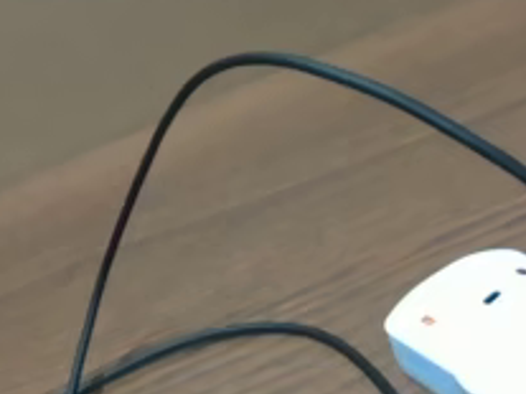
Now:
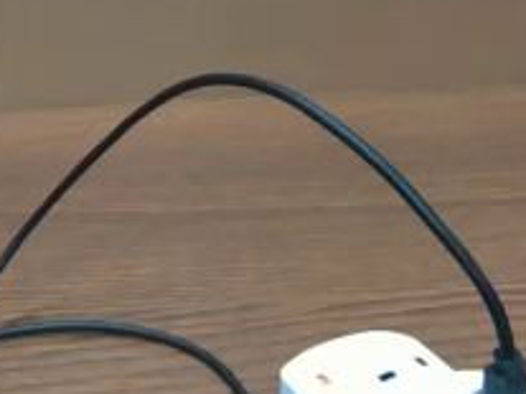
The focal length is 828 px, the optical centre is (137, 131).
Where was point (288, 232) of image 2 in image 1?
[366, 184]
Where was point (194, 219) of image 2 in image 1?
[272, 202]
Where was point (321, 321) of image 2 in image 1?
[420, 261]
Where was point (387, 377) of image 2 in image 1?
[492, 298]
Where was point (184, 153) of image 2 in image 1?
[247, 140]
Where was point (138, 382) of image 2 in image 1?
[256, 378]
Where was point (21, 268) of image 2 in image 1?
[121, 302]
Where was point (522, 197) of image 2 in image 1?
out of view
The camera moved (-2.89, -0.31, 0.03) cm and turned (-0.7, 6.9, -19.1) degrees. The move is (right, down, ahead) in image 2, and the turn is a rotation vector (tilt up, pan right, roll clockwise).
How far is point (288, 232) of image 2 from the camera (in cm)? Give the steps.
Match in image 1: (366, 184)
Lens distortion: small
With the camera's turn undone = (366, 184) rotated by (0.7, -6.9, 19.1) degrees = (236, 227)
Disparity in x = 236 - 288 = -52 px
Pixels from centre = 236 - 137 = 99 px
Depth = (focal length * move right - pixels from centre * move ahead) / disparity = (828 * (-2.89) - 99 * 0.03) / (-52) = (-2392.92 - 2.97) / (-52) = -2395.89 / (-52) = 46.1 cm
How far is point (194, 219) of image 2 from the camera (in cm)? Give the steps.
Match in image 1: (272, 202)
Lens distortion: small
With the camera's turn undone = (272, 202) rotated by (0.7, -6.9, 19.1) degrees = (144, 215)
Disparity in x = 144 - 194 = -50 px
Pixels from centre = 144 - 137 = 7 px
Depth = (focal length * move right - pixels from centre * move ahead) / disparity = (828 * (-2.89) - 7 * 0.03) / (-50) = (-2392.92 - 0.21) / (-50) = -2393.13 / (-50) = 47.9 cm
